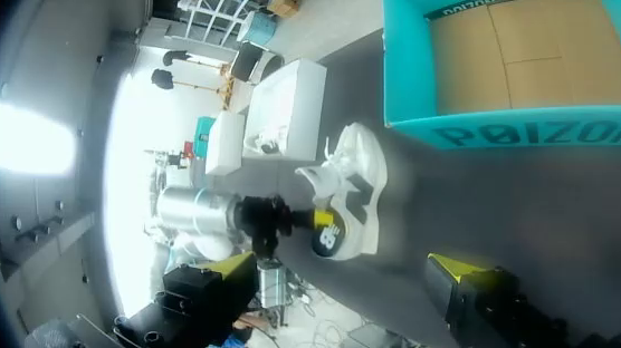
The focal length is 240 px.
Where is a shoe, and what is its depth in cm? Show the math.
Position in the image: (347, 183)
Edge pixels: (336, 146), (360, 253)
Size in pixels = √((360 - 336)² + (253 - 146)²) = 110 px
Physical size ≈ 22.5 cm
Distance = focal length × physical size / size in pixels = 240 × 22.5 / 110 = 49.1 cm
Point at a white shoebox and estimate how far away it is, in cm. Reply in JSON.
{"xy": [298, 110], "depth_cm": 61.6}
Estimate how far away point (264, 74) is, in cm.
164.1
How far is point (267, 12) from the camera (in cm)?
322.2
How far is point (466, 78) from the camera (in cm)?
35.2
